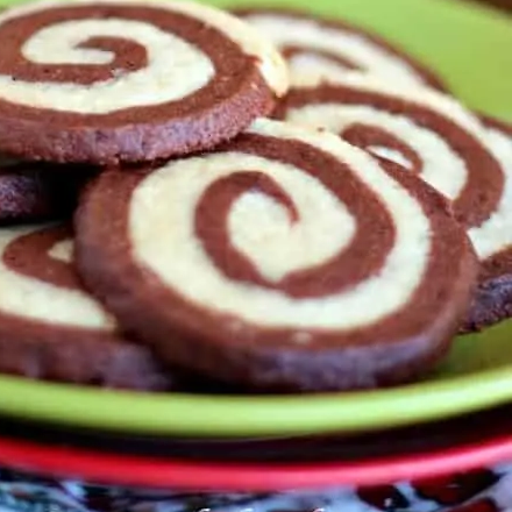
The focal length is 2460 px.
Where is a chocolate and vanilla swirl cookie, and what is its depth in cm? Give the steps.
Pixel: (278, 263)
Endpoints: (78, 235), (471, 289)
Size in the image = √((471 - 78)² + (289 - 235)²) = 397 px
Real size ≈ 6.9 cm
Depth = focal length · real size / size in the image = 2460 · 6.9 / 397 = 42.8 cm
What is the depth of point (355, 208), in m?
0.444
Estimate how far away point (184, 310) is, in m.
0.413
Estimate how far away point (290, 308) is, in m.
0.417
